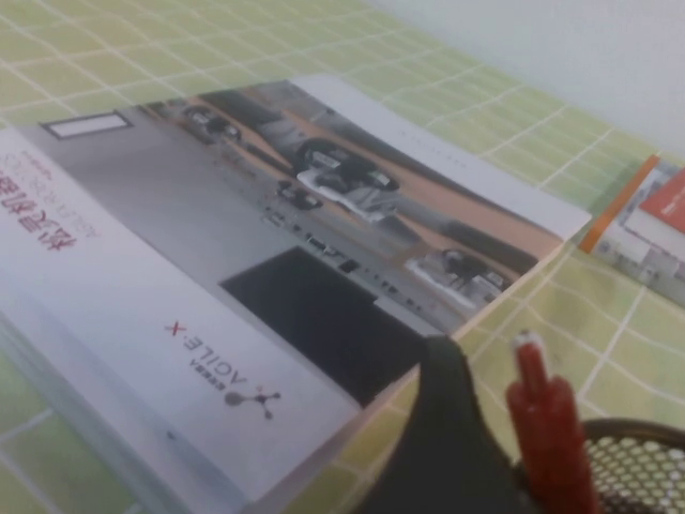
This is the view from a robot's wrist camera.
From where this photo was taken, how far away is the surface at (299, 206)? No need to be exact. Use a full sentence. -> The surface at (299, 206) lies at roughly 13 in from the camera.
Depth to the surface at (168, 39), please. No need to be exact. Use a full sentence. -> The camera is separated from the surface at (168, 39) by 20 in.
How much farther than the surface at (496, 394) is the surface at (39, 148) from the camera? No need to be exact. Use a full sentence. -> The distance from the camera to the surface at (39, 148) exceeds that to the surface at (496, 394) by 9 in.
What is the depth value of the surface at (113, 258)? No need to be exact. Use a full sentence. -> The range from the camera to the surface at (113, 258) is 10 in.
